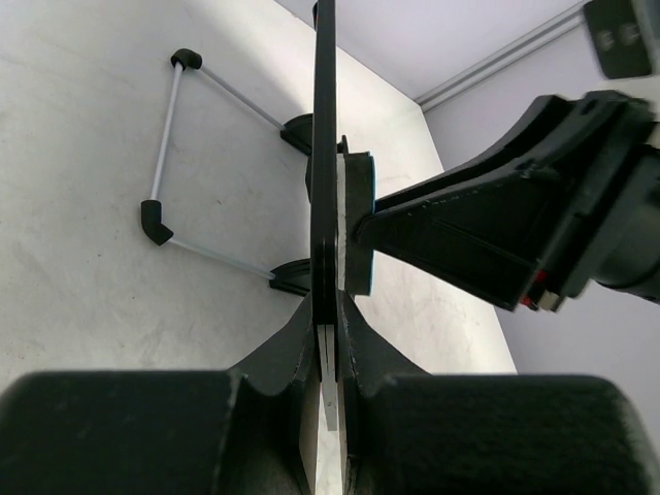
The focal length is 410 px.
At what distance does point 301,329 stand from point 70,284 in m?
0.133

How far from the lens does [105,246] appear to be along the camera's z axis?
0.650 feet

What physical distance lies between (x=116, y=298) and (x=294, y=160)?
21.6 cm

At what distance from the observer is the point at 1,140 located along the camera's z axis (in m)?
0.178

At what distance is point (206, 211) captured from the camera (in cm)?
26.0

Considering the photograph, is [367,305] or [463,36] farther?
[463,36]

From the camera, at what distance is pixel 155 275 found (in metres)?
0.214

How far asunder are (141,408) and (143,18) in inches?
12.69

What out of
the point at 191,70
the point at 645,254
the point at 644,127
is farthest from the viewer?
the point at 191,70

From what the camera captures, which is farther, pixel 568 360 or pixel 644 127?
pixel 568 360

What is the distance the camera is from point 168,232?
225 millimetres

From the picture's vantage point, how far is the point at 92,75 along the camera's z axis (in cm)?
22.7

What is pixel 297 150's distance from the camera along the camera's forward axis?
378 millimetres

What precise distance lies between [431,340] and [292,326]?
1.283 ft

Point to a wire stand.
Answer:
(164, 144)

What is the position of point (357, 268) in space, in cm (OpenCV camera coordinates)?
(1.1, 0.7, 19.8)

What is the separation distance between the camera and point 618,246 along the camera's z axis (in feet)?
0.576

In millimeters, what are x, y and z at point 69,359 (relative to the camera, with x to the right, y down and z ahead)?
(-111, 44, 169)
